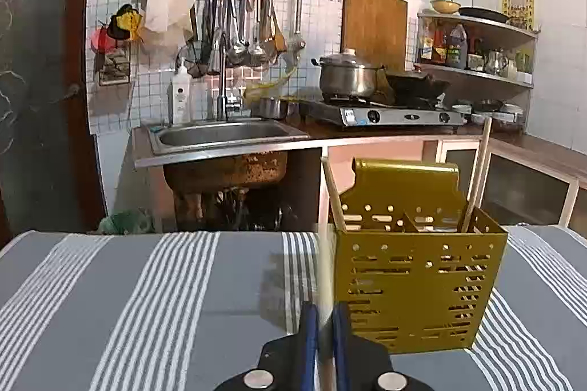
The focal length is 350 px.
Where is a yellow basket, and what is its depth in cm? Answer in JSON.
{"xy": [414, 280], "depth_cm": 28.6}
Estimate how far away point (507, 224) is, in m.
1.626
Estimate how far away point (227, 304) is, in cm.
36.7
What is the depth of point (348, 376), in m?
0.080
